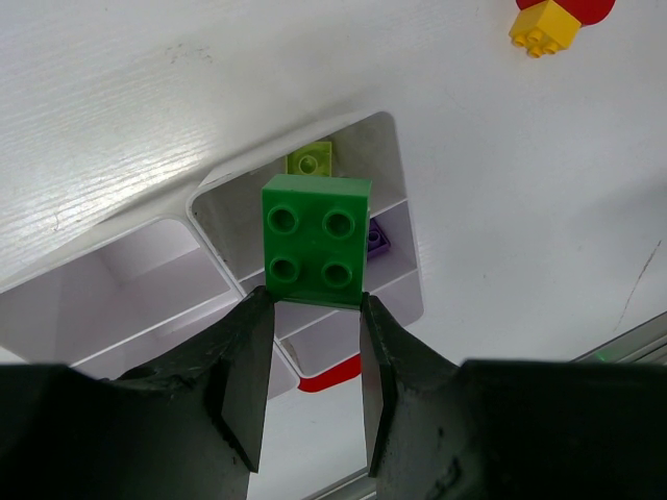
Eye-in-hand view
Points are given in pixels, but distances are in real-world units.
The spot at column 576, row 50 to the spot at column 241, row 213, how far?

0.294 meters

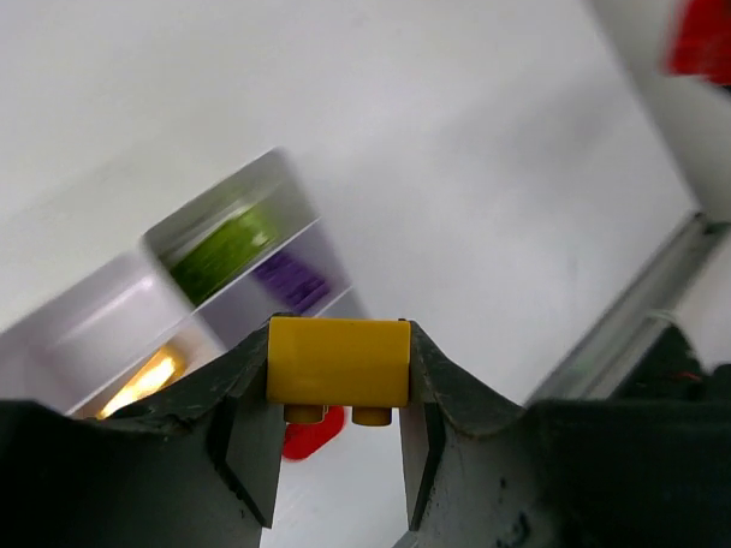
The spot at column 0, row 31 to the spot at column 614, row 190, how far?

0.604 meters

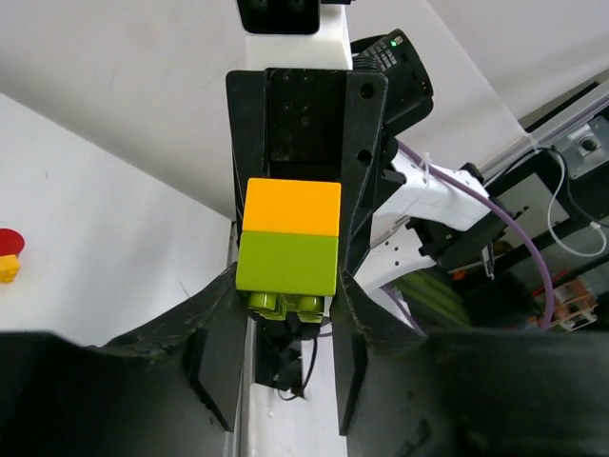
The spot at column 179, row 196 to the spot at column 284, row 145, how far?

0.599 meters

